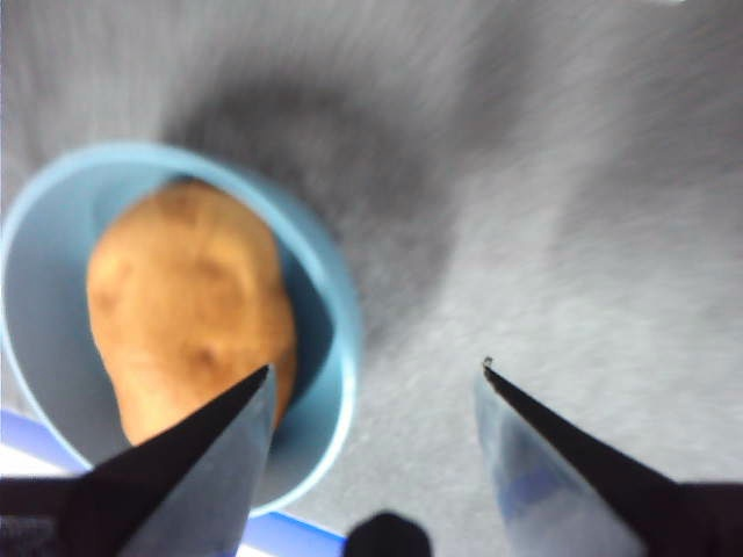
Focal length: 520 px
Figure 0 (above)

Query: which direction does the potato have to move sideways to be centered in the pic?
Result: right
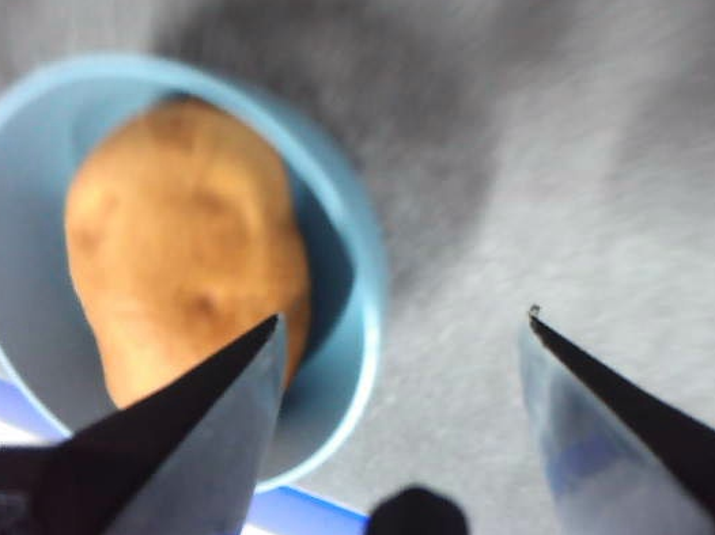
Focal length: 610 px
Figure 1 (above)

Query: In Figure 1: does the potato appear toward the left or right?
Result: left
